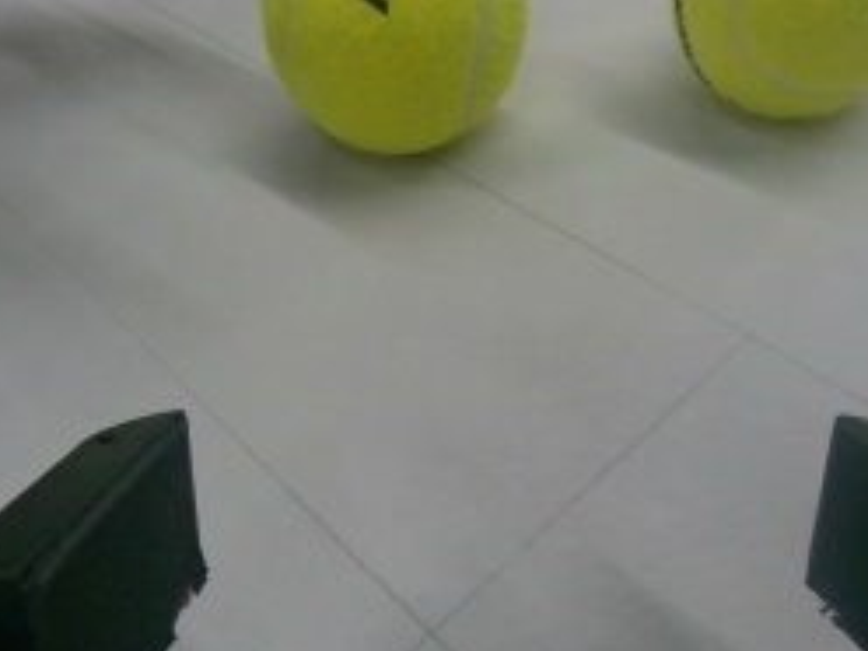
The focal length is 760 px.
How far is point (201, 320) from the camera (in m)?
0.18
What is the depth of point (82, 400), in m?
0.16
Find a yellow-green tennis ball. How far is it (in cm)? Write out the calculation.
Position in the image: (393, 64)
Edge pixels: (281, 75), (512, 75)
Size in the image = 512 - 281 = 231 px
True size ≈ 5.5 cm
Depth = focal length * true size / size in the image = 760 * 5.5 / 231 = 18.1 cm
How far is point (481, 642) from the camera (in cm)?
12.6
